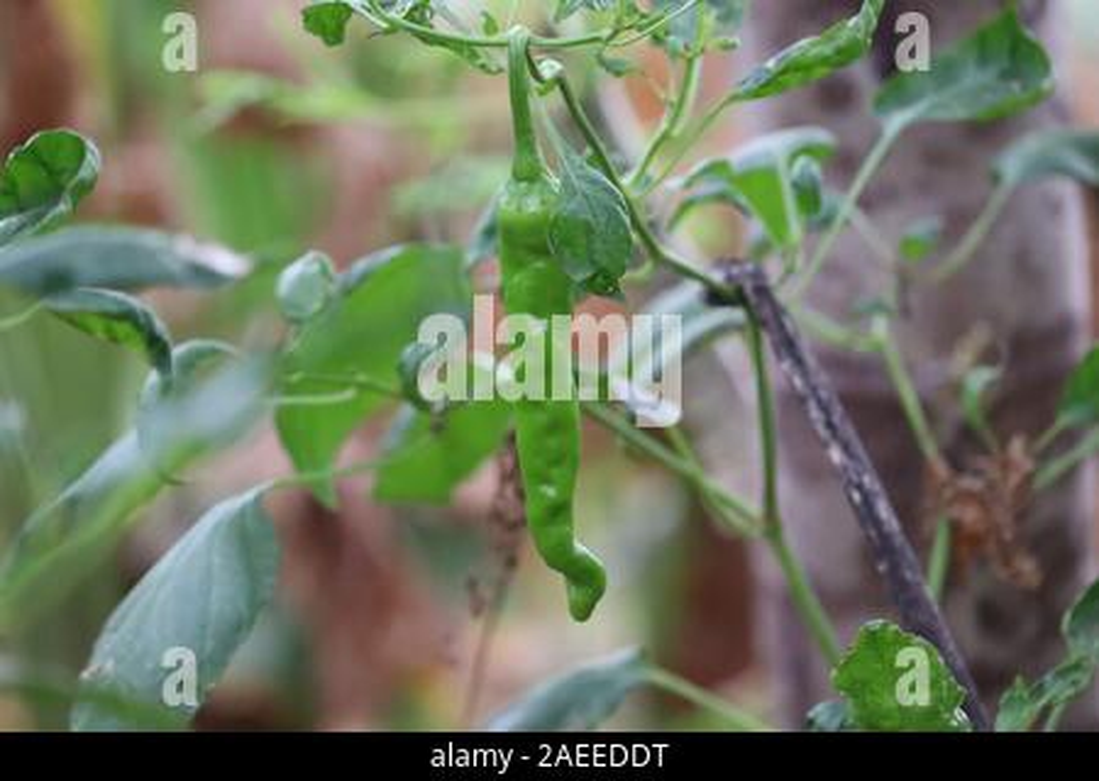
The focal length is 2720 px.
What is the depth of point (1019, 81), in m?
0.596
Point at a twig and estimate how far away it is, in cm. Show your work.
Pixel: (855, 474)
Endpoints: (743, 264), (987, 728)
Size in the image = √((987 − 743)² + (728 − 264)²) = 524 px
Physical size ≈ 10.4 cm
Distance from the camera = focal length × physical size ÷ size in the image = 2720 × 10.4 ÷ 524 = 54.0 cm
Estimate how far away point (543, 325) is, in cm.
49.9
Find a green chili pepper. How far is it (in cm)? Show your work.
Pixel: (543, 303)
Endpoints: (514, 35), (572, 616)
Size in the image = √((572 − 514)² + (616 − 35)²) = 584 px
Physical size ≈ 10.7 cm
Distance from the camera = focal length × physical size ÷ size in the image = 2720 × 10.7 ÷ 584 = 49.8 cm
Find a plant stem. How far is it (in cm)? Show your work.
Pixel: (775, 513)
Endpoints: (748, 311), (831, 665)
Size in the image = √((831 − 748)² + (665 − 311)²) = 364 px
Physical size ≈ 7.9 cm
Distance from the camera = focal length × physical size ÷ size in the image = 2720 × 7.9 ÷ 364 = 59.0 cm
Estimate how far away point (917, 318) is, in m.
0.692
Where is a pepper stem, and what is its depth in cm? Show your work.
Pixel: (521, 108)
Endpoints: (516, 28), (528, 179)
Size in the image = √((528 − 516)² + (179 − 28)²) = 151 px
Physical size ≈ 2.7 cm
Distance from the camera = focal length × physical size ÷ size in the image = 2720 × 2.7 ÷ 151 = 48.6 cm
